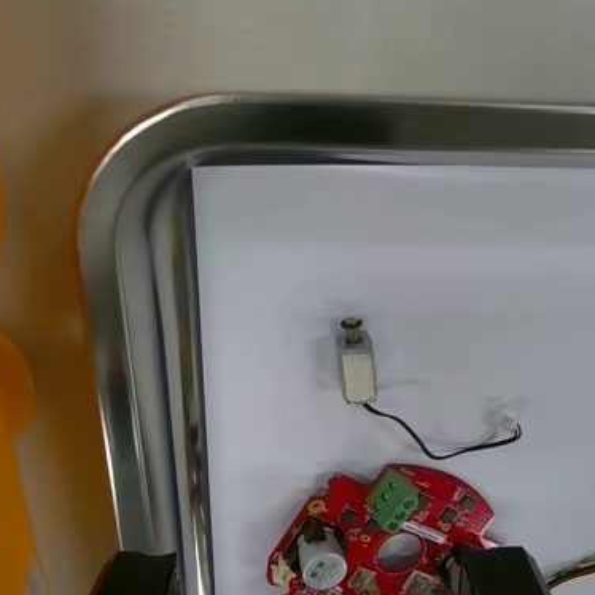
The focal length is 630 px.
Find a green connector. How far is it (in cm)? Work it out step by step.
Location: (393, 500)
Opposite edges: (375, 483), (410, 518)
Apparent size = √((410 − 375)² + (518 − 483)²) = 49 px
Actual size ≈ 1.8 cm
Depth = focal length × actual size ÷ apparent size = 630 × 1.8 ÷ 49 = 23.1 cm
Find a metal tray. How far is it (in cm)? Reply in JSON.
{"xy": [136, 223], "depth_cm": 15.7}
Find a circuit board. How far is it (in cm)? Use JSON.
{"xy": [396, 541], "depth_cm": 24.0}
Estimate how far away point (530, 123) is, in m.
0.148
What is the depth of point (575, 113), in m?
0.148
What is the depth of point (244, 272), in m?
0.188
